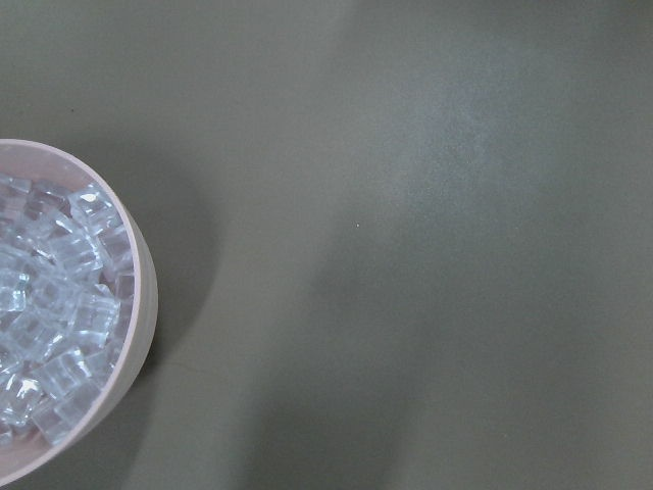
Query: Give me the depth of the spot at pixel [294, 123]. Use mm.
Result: 383 mm
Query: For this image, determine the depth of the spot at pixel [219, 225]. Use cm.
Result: 36.6 cm
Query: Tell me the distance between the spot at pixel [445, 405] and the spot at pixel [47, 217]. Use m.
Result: 0.298 m
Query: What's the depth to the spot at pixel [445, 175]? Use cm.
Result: 36.1 cm
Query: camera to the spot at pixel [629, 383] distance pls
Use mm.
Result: 314 mm
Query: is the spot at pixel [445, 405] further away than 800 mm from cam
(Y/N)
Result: N
